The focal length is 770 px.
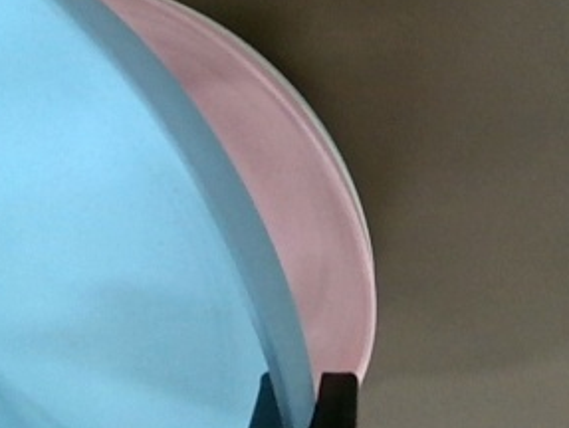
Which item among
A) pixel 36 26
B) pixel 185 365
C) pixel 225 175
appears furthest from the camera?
pixel 185 365

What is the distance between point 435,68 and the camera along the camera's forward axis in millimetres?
233

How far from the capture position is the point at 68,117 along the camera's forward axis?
20.7cm

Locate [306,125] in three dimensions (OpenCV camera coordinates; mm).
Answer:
(7, -29, 247)

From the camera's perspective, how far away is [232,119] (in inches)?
9.64

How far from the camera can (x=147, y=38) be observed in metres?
0.24

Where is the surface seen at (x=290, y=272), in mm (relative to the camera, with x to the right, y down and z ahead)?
(2, 18, 248)

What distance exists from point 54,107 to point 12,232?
49 millimetres

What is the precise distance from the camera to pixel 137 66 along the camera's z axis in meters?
0.14

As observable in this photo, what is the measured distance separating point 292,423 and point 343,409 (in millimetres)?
10

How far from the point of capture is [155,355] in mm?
231

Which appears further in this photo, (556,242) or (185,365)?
(556,242)

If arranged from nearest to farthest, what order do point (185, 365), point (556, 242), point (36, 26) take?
point (36, 26) < point (185, 365) < point (556, 242)

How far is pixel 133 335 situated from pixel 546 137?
13.8 cm

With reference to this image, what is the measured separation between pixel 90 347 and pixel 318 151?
0.300 ft

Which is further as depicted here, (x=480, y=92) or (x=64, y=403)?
(x=64, y=403)

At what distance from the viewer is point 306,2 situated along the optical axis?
0.23 meters

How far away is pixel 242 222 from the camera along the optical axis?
0.15 metres

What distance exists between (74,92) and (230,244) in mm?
81

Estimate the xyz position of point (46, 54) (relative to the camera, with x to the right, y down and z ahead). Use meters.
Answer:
(-0.060, -0.041, 0.197)

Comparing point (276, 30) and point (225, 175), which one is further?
point (276, 30)

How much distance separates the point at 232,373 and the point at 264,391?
6.2 centimetres

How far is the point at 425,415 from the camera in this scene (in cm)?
29.3
